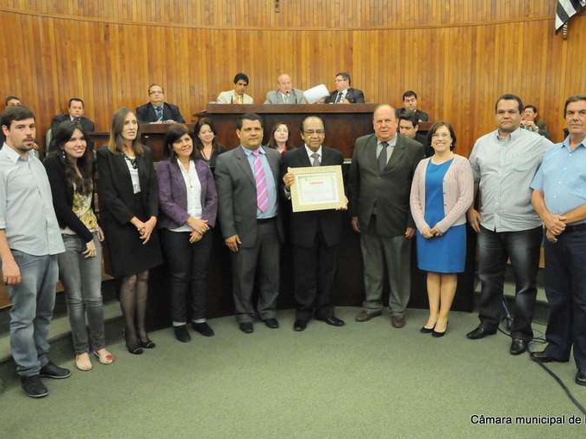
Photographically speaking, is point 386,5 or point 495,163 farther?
point 386,5

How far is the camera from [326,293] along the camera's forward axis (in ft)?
12.7

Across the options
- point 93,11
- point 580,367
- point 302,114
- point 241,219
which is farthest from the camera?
point 93,11

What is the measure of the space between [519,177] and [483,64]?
533 centimetres

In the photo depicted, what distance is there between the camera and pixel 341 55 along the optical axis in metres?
8.14

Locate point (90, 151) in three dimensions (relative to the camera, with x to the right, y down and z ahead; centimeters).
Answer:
(-120, -41, 304)

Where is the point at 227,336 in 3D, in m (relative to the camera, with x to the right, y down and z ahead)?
(-0.48, 0.84, 3.68)

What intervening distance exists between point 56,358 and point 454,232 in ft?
8.95

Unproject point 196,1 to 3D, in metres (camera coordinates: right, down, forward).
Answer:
(-1.46, -3.33, 7.77)

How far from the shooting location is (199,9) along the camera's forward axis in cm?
779

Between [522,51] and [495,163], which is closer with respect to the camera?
[495,163]

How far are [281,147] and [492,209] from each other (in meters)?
1.92

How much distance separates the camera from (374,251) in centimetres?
387

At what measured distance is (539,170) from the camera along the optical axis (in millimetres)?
2964

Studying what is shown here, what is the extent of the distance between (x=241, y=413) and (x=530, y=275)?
1.99 m

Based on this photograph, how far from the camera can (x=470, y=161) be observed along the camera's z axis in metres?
3.50

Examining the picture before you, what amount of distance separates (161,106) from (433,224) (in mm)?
4405

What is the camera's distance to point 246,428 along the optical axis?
244 cm

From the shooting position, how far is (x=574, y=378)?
2845mm

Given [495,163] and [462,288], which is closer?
[495,163]

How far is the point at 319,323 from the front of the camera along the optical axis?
389 cm

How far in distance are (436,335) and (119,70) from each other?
6105 mm

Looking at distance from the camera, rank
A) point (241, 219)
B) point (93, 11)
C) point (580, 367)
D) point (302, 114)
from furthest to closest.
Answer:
point (93, 11) → point (302, 114) → point (241, 219) → point (580, 367)
